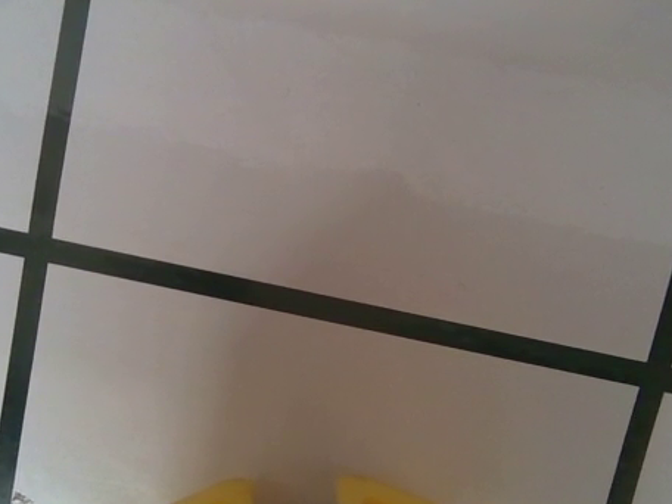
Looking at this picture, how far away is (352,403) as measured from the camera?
0.303 feet

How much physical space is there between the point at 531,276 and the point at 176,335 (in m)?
0.056

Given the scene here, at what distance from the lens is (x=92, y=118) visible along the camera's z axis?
8.9cm

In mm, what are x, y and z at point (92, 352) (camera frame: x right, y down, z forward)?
(-39, 16, 90)

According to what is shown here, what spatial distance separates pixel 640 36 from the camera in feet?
0.303

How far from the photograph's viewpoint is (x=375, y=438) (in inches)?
3.65

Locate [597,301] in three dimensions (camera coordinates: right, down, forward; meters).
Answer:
(0.040, 0.008, 0.093)

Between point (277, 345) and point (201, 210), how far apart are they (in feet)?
0.080

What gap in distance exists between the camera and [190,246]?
9.0 cm

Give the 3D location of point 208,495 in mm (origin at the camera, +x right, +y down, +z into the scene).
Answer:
(-18, 35, 79)

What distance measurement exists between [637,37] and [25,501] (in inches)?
4.77

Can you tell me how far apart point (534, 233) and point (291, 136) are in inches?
1.58

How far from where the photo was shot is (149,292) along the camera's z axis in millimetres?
90

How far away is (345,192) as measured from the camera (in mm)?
91

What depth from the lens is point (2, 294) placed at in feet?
0.292

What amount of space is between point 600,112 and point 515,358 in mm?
39

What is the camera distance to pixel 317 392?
0.302 ft
